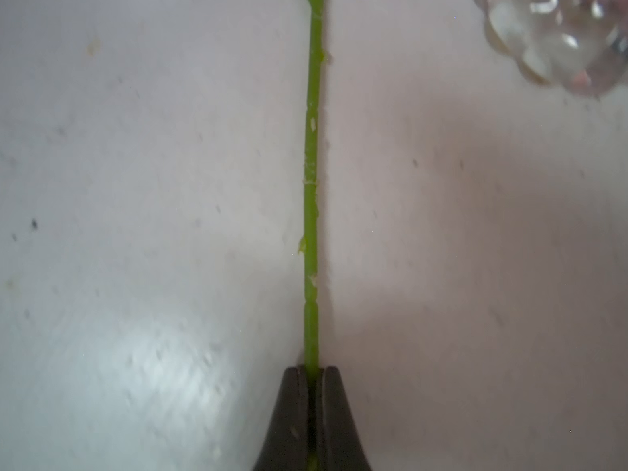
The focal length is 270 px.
Need the vertical delta between the gripper's pointing axis and the long stem at column 310, row 346 in end-effector coordinates. [centimetres] Return JSON. Positive means down.
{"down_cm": -0.7}
By how much, and which way, is the long stem at column 310, row 346 off to the side of the gripper, in centimetres? Return JSON. Count right as positive.
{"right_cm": -0.3}
